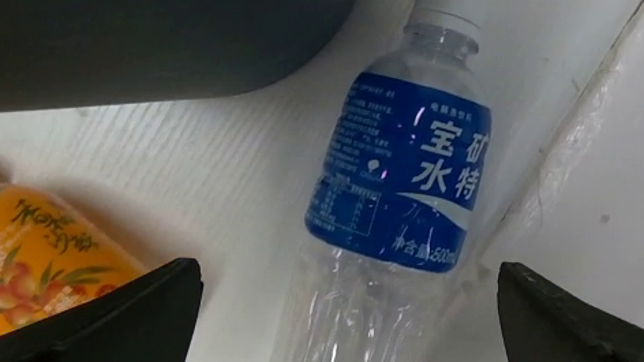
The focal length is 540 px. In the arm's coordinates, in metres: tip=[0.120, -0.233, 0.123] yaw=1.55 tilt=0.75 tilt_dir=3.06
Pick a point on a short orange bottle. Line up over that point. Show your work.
Short orange bottle: at (21, 265)
Going straight down, the gripper lands at: (343, 237)
Gap right in the picture ~ -0.120 m
Gap up in the picture ~ -0.008 m
Picture right, in the arm's axes = (cos(yaw), sin(yaw)) = (cos(1.55), sin(1.55)) = (0.021, 1.000)
Picture up, in the arm's axes = (-sin(yaw), cos(yaw)) = (-1.000, 0.021)
Move = gap right * picture right + gap up * picture up = -0.120 * (0.021, 1.000) + (-0.008) * (-1.000, 0.021) = (0.005, -0.120) m
Goal = tip + move = (0.120, -0.233) + (0.005, -0.120) = (0.125, -0.353) m
Distance to move = sqrt(0.005**2 + (-0.120)**2) = 0.120 m
Lined up already (within 0.02 m)? 0.120 >= 0.02, so no
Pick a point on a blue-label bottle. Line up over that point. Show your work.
Blue-label bottle: at (396, 202)
Going straight down, the gripper lands at: (343, 237)
Gap right in the picture ~ 0.020 m
Gap up in the picture ~ 0.014 m
Picture right, in the arm's axes = (cos(yaw), sin(yaw)) = (cos(1.55), sin(1.55)) = (0.021, 1.000)
Picture up, in the arm's axes = (-sin(yaw), cos(yaw)) = (-1.000, 0.021)
Move = gap right * picture right + gap up * picture up = 0.020 * (0.021, 1.000) + 0.014 * (-1.000, 0.021) = (-0.014, 0.020) m
Goal = tip + move = (0.120, -0.233) + (-0.014, 0.020) = (0.106, -0.213) m
Distance to move = sqrt((-0.014)**2 + 0.020**2) = 0.024 m
Lined up already (within 0.02 m)? 0.024 >= 0.02, so no
